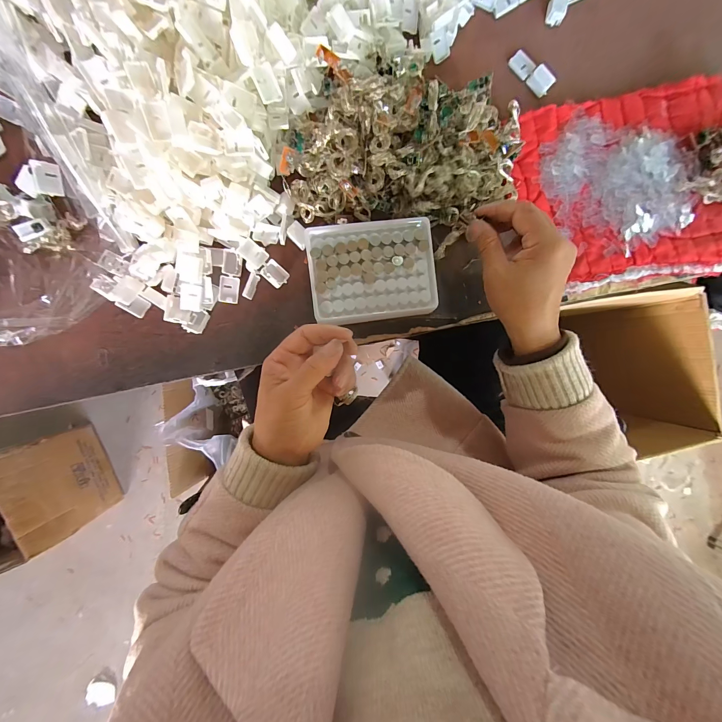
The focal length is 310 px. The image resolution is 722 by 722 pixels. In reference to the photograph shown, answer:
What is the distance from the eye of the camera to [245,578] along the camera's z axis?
0.206 meters

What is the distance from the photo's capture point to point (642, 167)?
35.6cm

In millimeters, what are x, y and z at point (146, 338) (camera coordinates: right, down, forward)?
(-232, -24, 332)

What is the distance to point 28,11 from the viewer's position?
27.9cm

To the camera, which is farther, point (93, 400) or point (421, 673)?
point (93, 400)

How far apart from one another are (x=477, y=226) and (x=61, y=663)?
1.802 m

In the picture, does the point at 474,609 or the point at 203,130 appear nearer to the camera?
the point at 474,609

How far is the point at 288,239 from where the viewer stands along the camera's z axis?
33.8cm

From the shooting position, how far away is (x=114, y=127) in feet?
0.838

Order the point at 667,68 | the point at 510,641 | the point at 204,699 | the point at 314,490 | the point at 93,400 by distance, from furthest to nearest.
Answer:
the point at 93,400 → the point at 667,68 → the point at 314,490 → the point at 204,699 → the point at 510,641

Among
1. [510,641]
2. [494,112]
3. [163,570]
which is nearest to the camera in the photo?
[510,641]

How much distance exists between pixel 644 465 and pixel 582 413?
1.337 meters

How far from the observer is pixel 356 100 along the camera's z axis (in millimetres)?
297

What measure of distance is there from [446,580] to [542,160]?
43.1 centimetres

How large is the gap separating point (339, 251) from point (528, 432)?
0.881 ft

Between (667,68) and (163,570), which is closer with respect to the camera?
(163,570)

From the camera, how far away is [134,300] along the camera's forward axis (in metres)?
0.316

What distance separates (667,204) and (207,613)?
0.602m

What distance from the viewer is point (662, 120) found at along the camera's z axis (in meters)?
0.367

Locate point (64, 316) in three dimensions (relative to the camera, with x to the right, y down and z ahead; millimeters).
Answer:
(-269, -40, 278)

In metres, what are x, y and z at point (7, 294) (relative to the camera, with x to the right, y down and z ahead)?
(-0.361, -0.068, 0.313)

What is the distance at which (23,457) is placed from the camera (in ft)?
2.503

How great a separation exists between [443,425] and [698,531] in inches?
62.47
